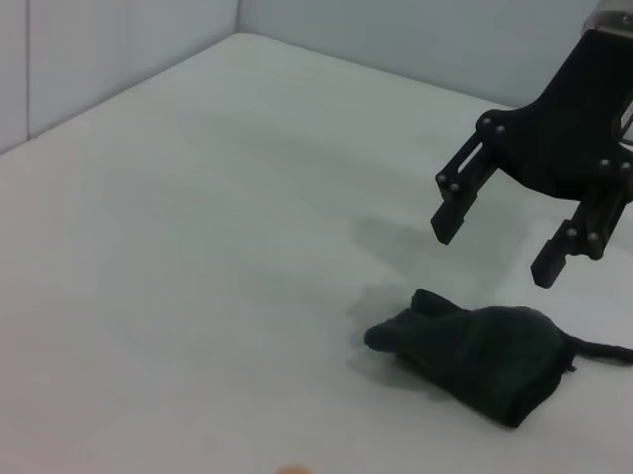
Estimate, in the real 3D scene, the distance from the spot at pixel (400, 59) to the spot at pixel (77, 84). [centimetres] Roughly is fine. 38 cm
Could you tell me how far apart the spot at pixel (131, 358) and the rag located at (476, 357) really are, in centimetres? Roughly is fine. 19 cm
So how far away from us is the spot at pixel (20, 208) in this picture, in centimetres? Roughly is fine. 55 cm
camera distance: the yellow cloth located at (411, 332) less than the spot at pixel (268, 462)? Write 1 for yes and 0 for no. not in view
